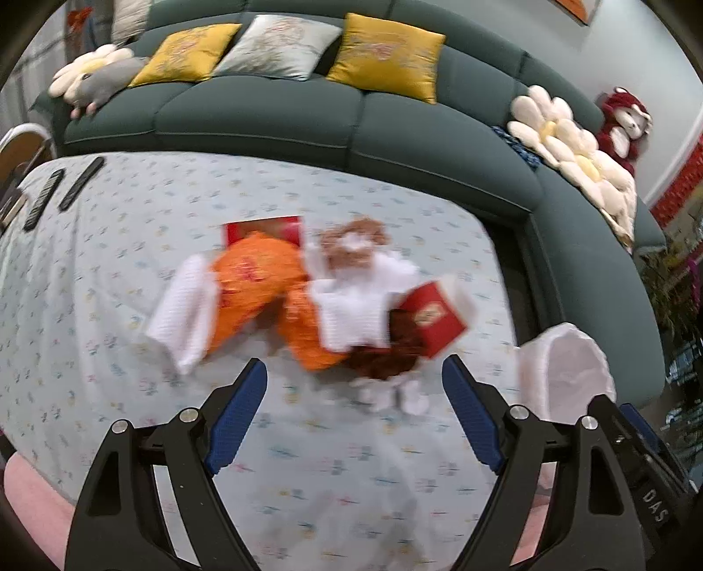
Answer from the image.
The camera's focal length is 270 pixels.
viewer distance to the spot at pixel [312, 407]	9.2 inches
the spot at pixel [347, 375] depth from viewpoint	10.2 inches
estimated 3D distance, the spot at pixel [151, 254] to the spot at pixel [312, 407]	10.7 inches
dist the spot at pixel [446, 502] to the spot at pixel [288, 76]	46.3 inches
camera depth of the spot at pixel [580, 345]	13.2 inches
